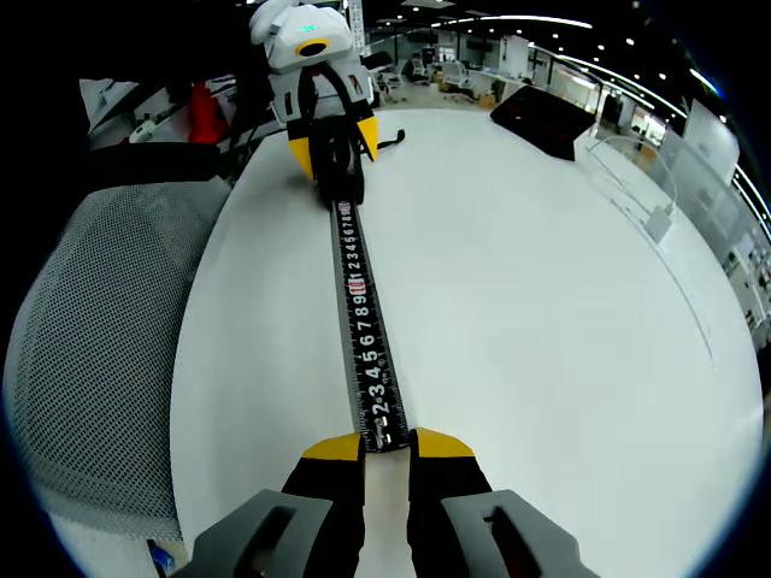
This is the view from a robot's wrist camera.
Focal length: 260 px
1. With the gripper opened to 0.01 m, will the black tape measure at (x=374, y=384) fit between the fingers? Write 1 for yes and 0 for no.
0
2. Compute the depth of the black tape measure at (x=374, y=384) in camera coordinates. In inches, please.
It's about 5 in away.
